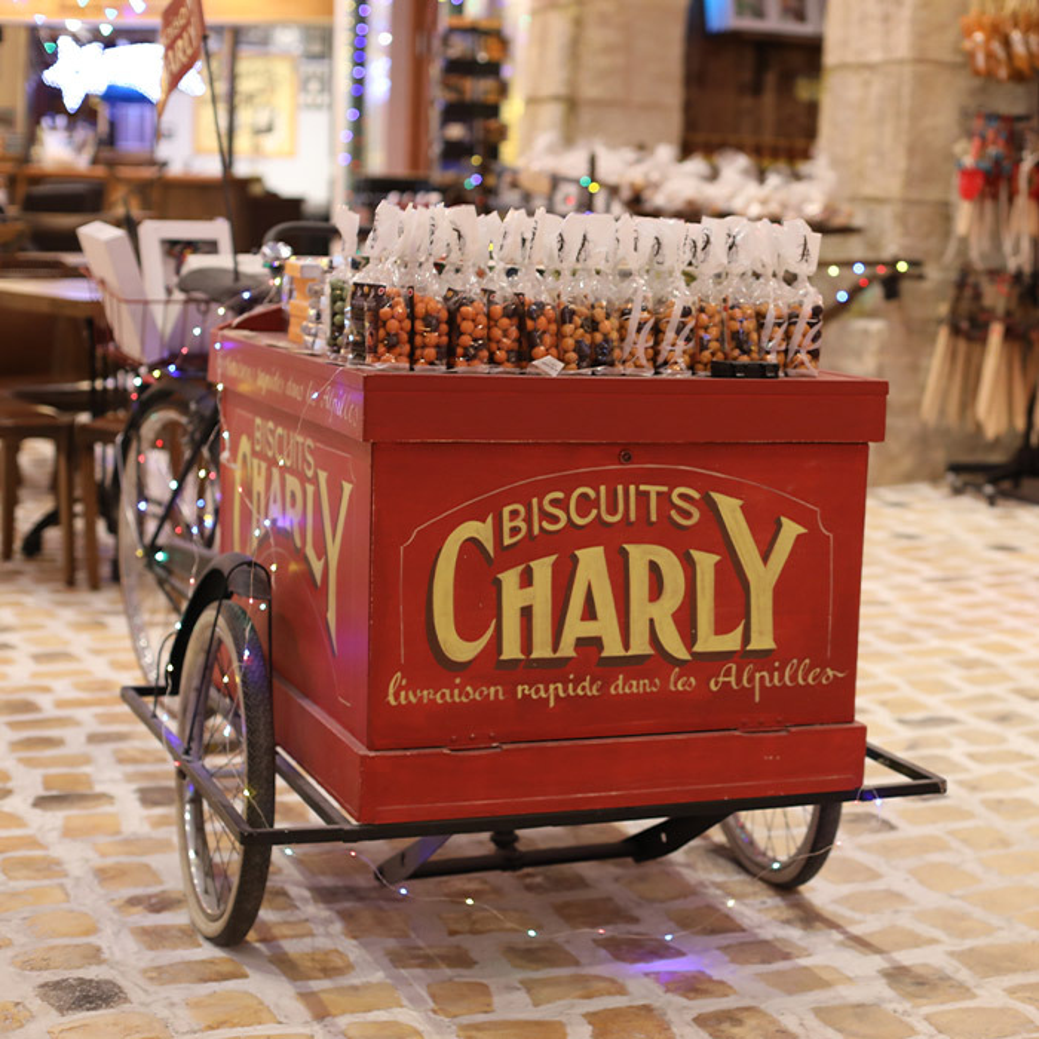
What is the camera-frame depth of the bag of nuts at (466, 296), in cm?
282.0
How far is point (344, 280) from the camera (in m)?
3.020
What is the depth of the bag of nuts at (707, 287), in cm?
298.2
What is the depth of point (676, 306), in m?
2.945
